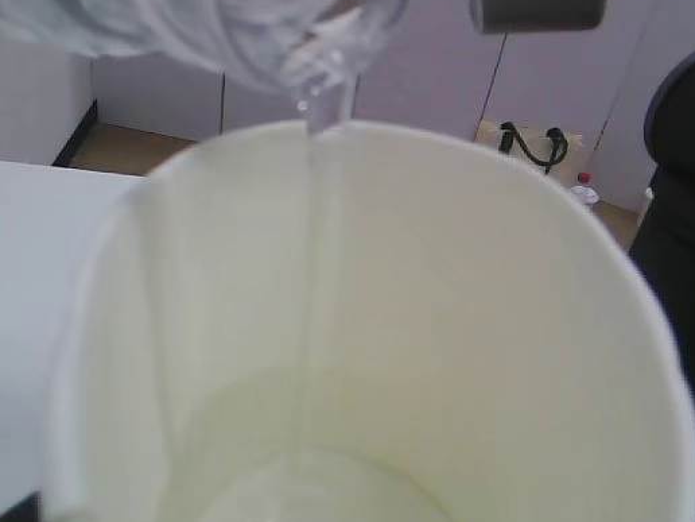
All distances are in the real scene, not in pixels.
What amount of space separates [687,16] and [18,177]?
2.043 m

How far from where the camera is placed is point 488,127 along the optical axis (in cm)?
210.2

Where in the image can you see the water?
[317, 227]

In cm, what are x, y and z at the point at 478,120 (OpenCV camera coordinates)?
(41.6, -44.5, 212.2)

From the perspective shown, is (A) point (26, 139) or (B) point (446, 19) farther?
(B) point (446, 19)

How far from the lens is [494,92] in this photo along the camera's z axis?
2073 mm

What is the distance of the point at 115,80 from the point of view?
2.010 m

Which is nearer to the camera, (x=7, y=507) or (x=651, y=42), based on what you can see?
(x=7, y=507)

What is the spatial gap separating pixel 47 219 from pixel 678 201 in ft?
1.170

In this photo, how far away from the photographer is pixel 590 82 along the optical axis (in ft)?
6.797

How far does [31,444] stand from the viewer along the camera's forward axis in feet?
0.927

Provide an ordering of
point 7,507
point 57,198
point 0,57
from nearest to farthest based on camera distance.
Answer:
point 7,507 → point 57,198 → point 0,57

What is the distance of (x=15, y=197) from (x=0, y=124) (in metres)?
1.064

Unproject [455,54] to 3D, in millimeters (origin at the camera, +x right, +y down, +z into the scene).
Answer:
(324, -617, 2001)

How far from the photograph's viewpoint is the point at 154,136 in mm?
2068

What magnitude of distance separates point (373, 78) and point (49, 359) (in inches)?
72.15

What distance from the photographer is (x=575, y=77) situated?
2061 millimetres

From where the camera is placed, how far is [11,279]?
36.6 centimetres
